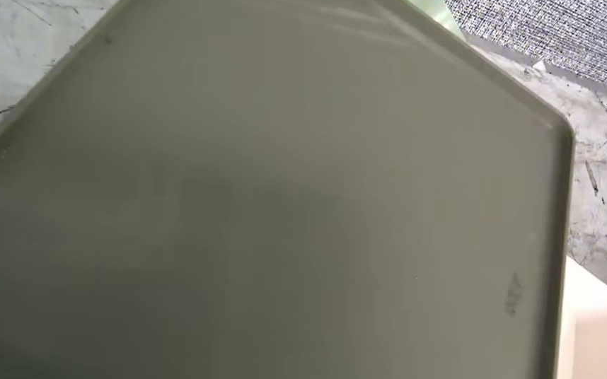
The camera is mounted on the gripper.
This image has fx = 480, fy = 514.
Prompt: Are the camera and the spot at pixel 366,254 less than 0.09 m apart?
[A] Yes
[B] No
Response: [B] No

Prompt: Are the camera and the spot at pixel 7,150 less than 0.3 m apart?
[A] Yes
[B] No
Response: [A] Yes

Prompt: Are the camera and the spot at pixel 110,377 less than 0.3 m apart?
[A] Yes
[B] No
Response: [A] Yes

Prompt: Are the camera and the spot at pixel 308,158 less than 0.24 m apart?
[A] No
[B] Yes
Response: [B] Yes

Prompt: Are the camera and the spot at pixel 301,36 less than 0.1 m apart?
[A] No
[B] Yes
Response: [A] No

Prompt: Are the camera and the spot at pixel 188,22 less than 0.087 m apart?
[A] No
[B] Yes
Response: [A] No

